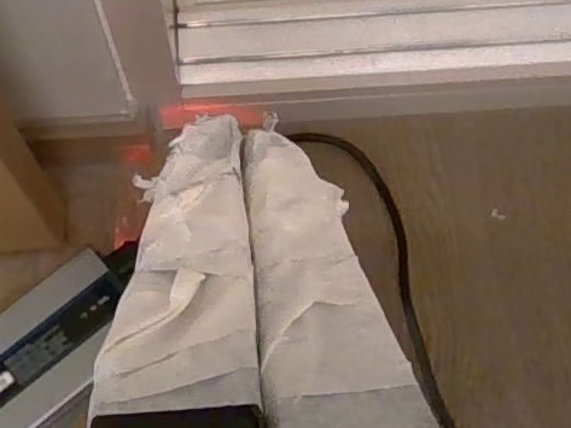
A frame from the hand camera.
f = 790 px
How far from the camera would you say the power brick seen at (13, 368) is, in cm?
65.2 cm.
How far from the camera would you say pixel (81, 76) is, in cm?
67.6 cm.
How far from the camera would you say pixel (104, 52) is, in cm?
65.0 cm.
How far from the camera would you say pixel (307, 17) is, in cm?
77.4 cm.
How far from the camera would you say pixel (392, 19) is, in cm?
77.6 cm.
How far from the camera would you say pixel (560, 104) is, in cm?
82.0 cm.
